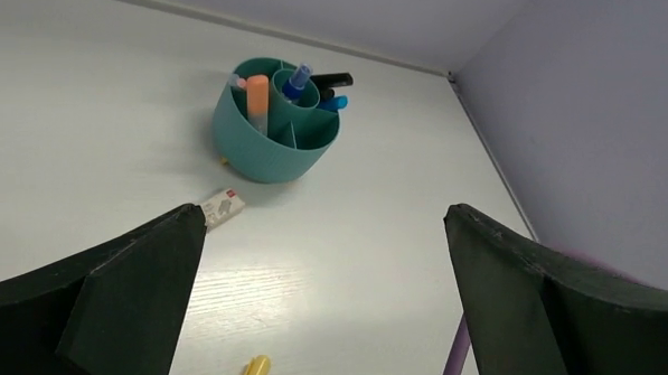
What forward distance along the tool axis separates the fingertips from the marker at pixel (256, 84)? I need it in cm. Digits only.
27.2

Does the marker at pixel (256, 84) lie on the left-hand or right-hand side of the gripper?
left

